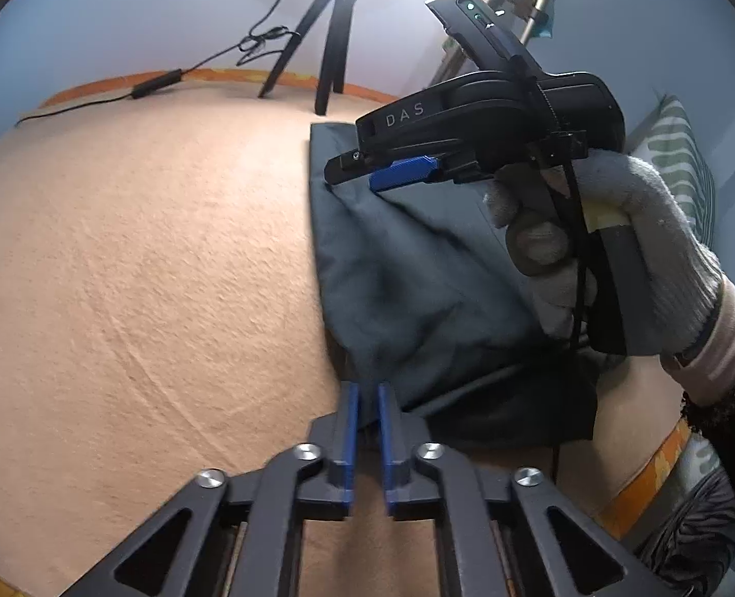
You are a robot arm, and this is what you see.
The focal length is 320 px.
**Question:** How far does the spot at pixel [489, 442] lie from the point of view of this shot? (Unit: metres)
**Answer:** 0.147 m.

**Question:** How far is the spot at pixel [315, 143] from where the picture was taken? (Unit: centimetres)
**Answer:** 23.5 cm.

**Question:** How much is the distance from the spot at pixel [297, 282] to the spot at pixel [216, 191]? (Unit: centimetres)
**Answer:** 9.3 cm.

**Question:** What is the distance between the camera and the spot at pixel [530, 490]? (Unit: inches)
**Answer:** 2.5 in.

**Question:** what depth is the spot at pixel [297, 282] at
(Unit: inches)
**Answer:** 6.8 in.

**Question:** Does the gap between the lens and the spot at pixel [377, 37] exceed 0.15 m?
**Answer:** Yes.

